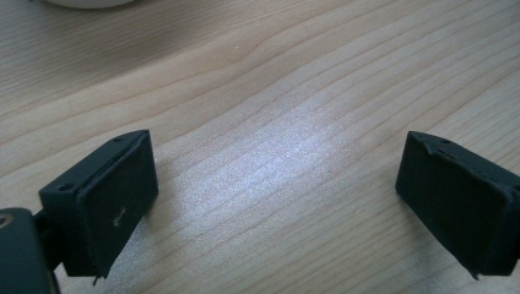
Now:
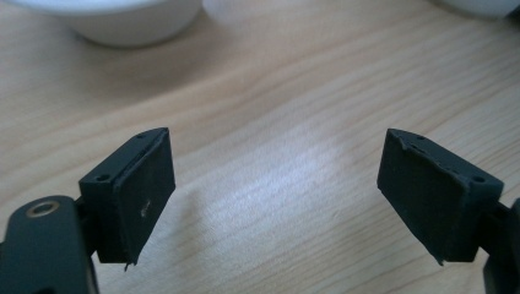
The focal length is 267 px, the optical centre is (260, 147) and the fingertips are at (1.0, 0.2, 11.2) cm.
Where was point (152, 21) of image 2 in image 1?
out of view
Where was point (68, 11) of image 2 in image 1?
out of view
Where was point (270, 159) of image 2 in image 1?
[274, 143]
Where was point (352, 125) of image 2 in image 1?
[373, 98]
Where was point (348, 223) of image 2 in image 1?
[374, 220]
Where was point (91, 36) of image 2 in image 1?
out of view
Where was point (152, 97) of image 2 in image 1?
[127, 70]
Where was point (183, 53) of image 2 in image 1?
[163, 14]
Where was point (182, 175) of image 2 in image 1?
[165, 168]
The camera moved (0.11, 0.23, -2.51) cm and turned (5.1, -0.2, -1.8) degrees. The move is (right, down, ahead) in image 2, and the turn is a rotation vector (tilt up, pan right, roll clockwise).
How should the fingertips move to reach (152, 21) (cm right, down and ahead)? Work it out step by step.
Match in image 1: out of view, so can't triangulate
Depth by eye ~ 14.4 cm
Right of the camera = (x - centre x) * depth / focal length = (152 - 260) * 14.4 / 267 = -5.8 cm
Down from the camera = (y - centre y) * depth / focal length = (21 - 147) * 14.4 / 267 = -6.8 cm
Offset = (right, down, depth) - fingertips = (-5.8, -6.8, 14.4) - (1.0, 0.2, 11.2) = (-6.8, -7.0, 3.2) cm
Between the fingers? no
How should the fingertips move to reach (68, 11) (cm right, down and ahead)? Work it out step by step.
Match in image 1: out of view, so can't triangulate
Depth by eye ~ 11.4 cm
Right of the camera = (x - centre x) * depth / focal length = (68 - 260) * 11.4 / 267 = -8.2 cm
Down from the camera = (y - centre y) * depth / focal length = (11 - 147) * 11.4 / 267 = -5.8 cm
Offset = (right, down, depth) - fingertips = (-8.2, -5.8, 11.4) - (1.0, 0.2, 11.2) = (-9.2, -6.0, 0.2) cm
Between the fingers? no
